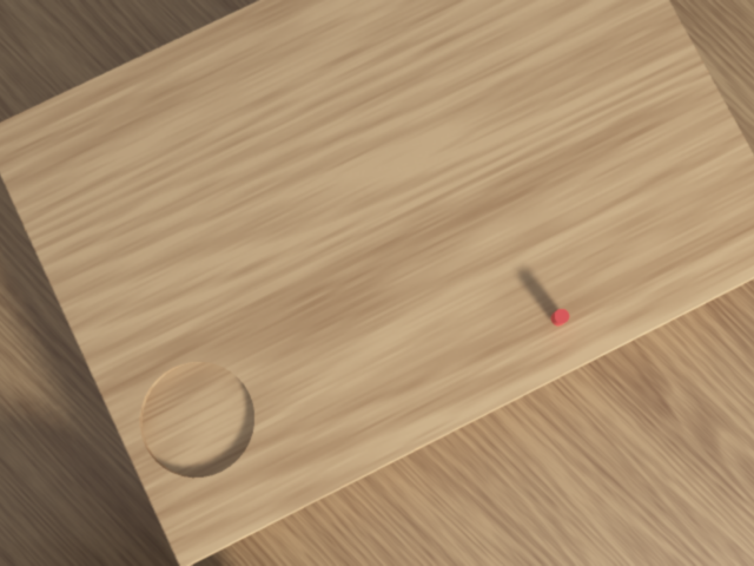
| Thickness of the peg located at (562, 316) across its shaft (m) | 0.005 |
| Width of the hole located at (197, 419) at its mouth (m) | 0.036 |
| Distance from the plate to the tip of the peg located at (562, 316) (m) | 0.010 |
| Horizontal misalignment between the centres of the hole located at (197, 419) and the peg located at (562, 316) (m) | 0.117 |
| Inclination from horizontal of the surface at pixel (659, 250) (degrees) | 0 |
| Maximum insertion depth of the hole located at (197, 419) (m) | 0.003 |
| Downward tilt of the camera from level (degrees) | 82 |
